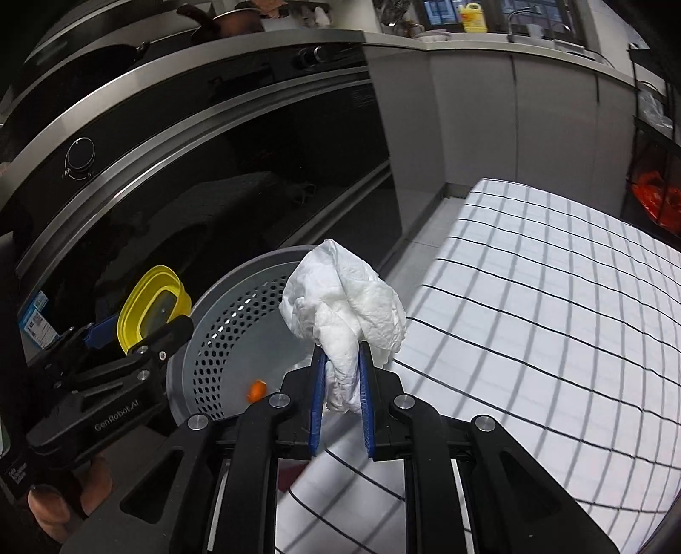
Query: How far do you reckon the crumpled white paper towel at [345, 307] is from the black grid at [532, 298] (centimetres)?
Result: about 21.5 cm
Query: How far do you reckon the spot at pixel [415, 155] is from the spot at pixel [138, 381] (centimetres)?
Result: about 96.2 cm
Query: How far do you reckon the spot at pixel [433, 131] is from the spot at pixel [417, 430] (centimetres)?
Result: about 112.8 cm
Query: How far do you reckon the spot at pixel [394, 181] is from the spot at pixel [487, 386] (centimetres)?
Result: about 71.5 cm
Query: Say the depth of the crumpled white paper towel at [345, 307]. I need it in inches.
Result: about 4.9 in
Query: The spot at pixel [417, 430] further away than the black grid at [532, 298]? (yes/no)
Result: no
